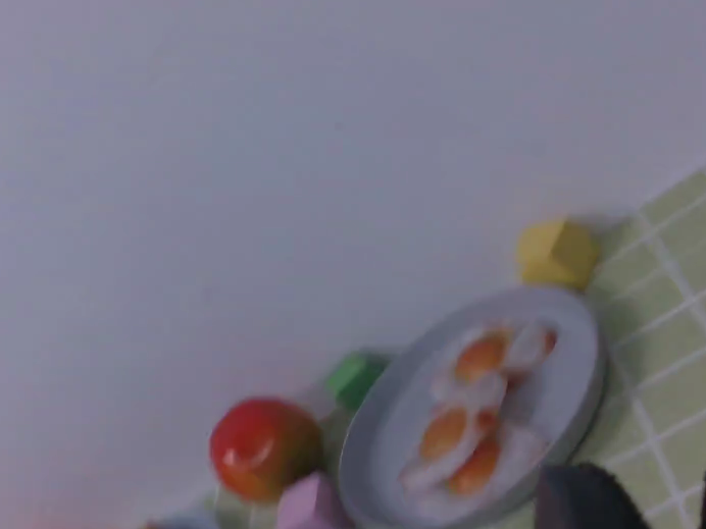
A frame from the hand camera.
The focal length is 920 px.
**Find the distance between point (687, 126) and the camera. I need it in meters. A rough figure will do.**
About 0.58 m from the camera.

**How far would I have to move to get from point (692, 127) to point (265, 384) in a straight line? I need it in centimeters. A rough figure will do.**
I get 34 cm.

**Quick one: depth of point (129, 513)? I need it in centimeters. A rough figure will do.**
About 76 cm.

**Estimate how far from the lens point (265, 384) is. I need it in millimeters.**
It's roughly 690 mm from the lens.

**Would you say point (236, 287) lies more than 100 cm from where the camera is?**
no

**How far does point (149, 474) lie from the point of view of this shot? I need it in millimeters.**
Around 738 mm.

